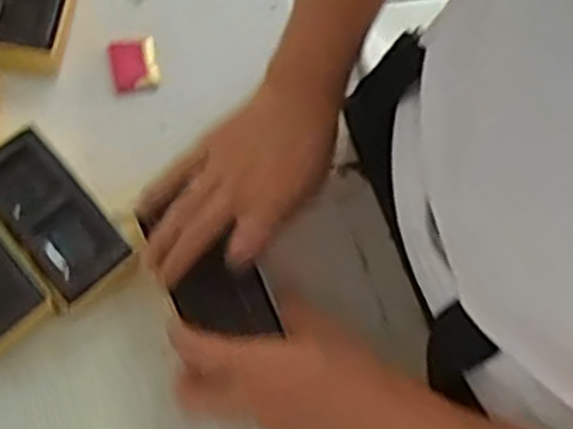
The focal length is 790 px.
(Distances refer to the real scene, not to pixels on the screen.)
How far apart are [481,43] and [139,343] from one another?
0.276 m

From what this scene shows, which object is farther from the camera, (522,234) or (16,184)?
(16,184)

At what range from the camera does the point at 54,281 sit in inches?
18.23

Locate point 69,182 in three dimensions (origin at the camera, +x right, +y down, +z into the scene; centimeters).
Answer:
(-13.8, -2.0, 49.2)

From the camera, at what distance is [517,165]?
322 millimetres

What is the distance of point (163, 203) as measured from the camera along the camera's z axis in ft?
1.521

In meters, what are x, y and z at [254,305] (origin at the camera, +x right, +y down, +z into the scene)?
(-0.019, 0.052, 0.467)

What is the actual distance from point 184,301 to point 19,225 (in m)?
0.113

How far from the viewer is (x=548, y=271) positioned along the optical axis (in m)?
0.315

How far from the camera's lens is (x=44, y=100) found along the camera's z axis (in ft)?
1.687

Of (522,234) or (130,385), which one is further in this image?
(130,385)

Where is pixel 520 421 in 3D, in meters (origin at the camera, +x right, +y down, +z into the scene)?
(0.102, 0.092, 0.382)

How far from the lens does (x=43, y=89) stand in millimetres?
517

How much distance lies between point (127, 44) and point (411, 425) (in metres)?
0.319

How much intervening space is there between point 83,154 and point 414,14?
254 mm

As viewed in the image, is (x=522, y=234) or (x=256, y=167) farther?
(x=256, y=167)

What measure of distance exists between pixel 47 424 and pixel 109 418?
0.124ft

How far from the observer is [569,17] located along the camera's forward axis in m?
0.286

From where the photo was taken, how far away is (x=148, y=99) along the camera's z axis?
54.4cm

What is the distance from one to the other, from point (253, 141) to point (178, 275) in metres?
0.089

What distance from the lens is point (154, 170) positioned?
0.521 metres
